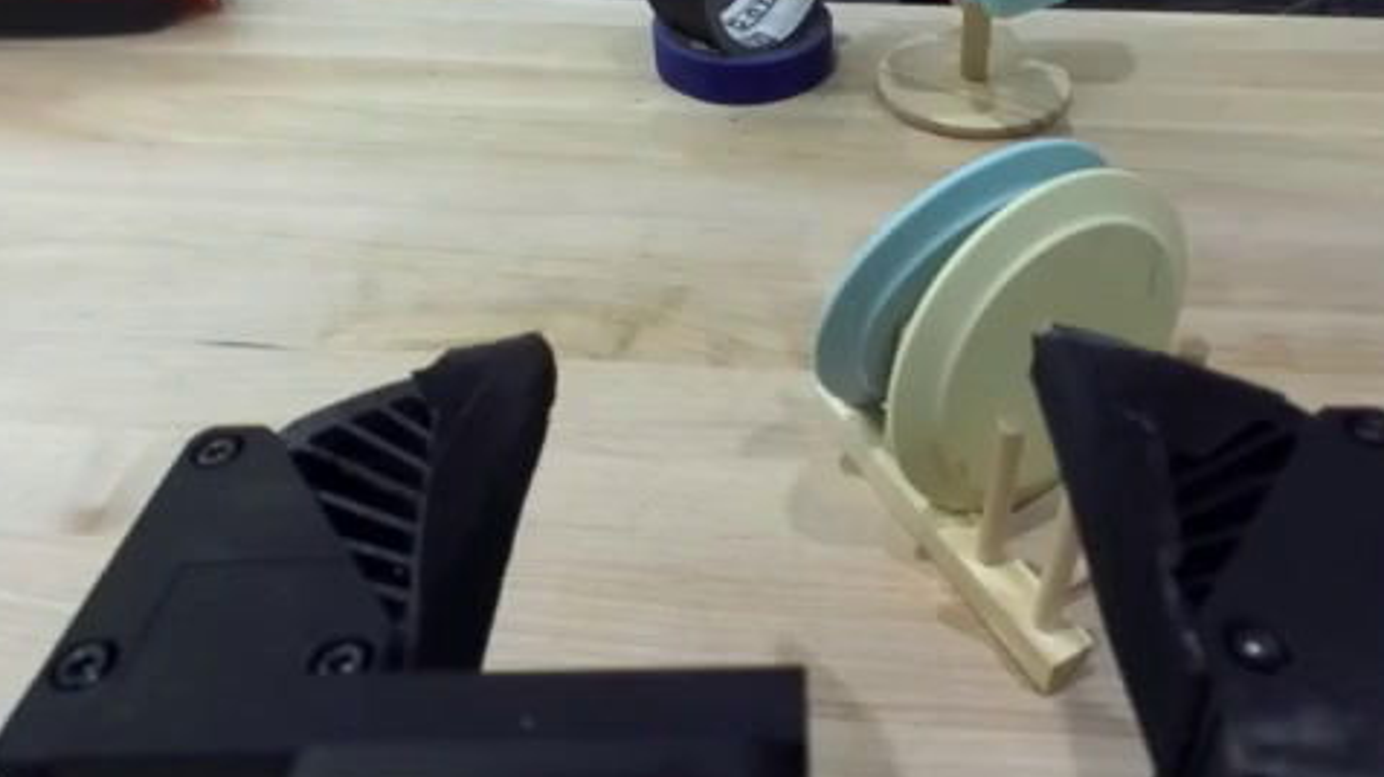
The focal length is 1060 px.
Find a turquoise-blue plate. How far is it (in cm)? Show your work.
Location: (895, 268)
Edge pixels: (818, 381), (1045, 140)
Span in pixels = √((1045 - 818)² + (381 - 140)²) = 331 px
Physical span ≈ 10.0 cm
Distance from the camera = focal length × physical span / span in pixels = 1060 × 10.0 / 331 = 32.0 cm
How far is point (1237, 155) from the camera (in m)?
0.52
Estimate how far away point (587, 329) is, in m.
0.42
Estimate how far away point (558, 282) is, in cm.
44.3
